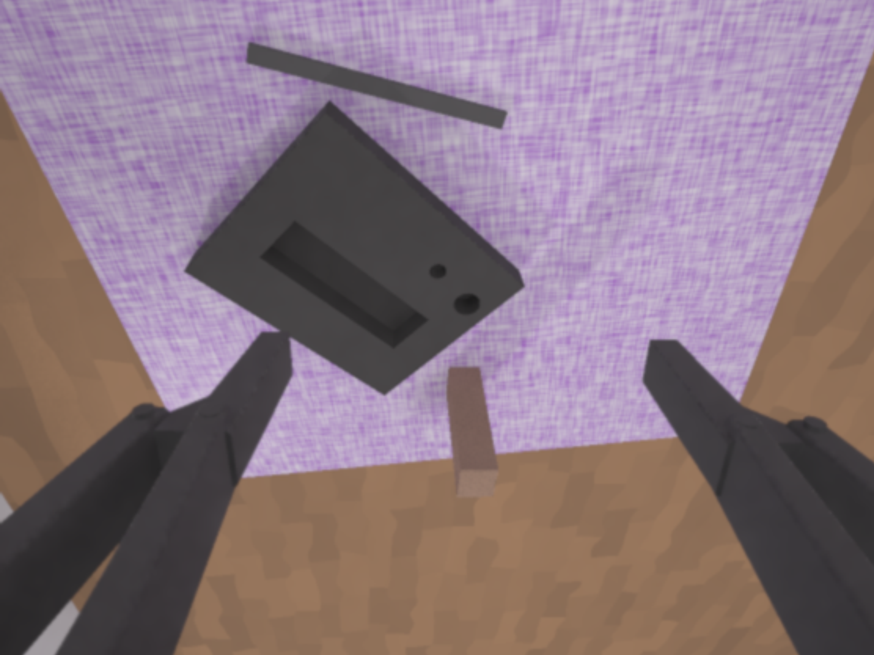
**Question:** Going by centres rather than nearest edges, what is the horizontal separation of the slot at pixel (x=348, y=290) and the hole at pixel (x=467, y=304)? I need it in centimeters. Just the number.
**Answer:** 7

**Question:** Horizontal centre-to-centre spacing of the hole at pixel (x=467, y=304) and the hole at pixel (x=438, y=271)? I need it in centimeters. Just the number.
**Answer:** 3

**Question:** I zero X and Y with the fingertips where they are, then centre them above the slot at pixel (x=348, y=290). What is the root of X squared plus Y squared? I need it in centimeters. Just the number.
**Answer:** 9

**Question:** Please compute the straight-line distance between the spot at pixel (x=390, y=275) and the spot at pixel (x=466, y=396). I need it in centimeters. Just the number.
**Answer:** 11

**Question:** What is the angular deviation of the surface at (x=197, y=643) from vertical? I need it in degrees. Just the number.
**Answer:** 90

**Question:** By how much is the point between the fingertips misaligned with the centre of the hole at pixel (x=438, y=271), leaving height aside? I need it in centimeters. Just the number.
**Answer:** 6

